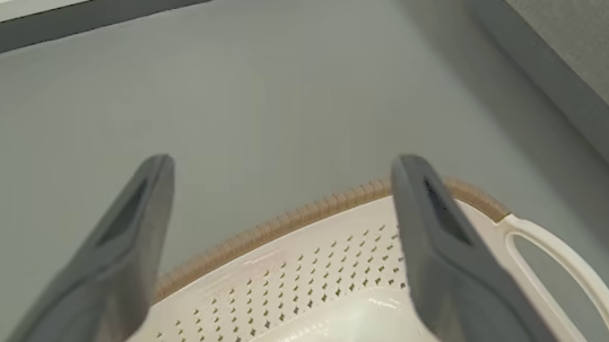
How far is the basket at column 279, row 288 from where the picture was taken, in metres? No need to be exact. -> 0.39
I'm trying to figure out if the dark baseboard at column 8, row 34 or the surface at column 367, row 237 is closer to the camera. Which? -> surface at column 367, row 237
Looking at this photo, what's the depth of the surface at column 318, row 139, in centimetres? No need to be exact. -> 54
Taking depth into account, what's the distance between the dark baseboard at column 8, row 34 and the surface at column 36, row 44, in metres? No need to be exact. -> 0.03
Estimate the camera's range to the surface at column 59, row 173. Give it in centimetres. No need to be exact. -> 48
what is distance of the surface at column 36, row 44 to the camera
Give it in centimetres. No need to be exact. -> 55
